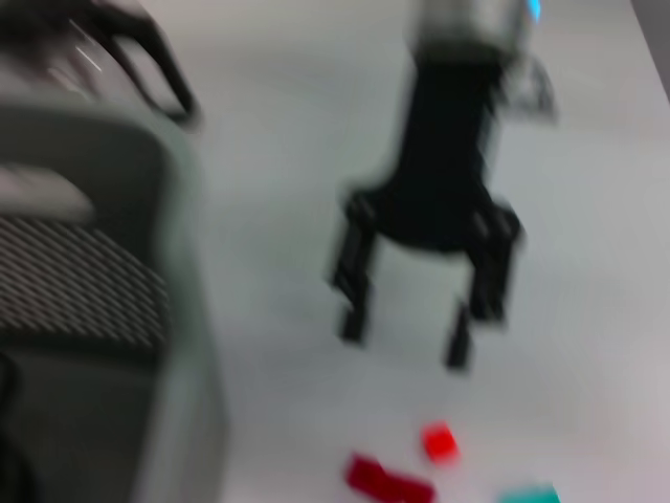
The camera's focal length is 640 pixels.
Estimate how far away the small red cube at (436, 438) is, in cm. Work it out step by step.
Actual span ≈ 2.3 cm
Opposite edges: (431, 424), (446, 461)
Span in the image = √((446 − 431)² + (461 − 424)²) = 40 px
Distance = focal length × actual span / span in the image = 640 × 2.3 / 40 = 36.8 cm
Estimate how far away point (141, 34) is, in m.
0.454
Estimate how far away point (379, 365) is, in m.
0.413
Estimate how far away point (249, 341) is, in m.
0.421
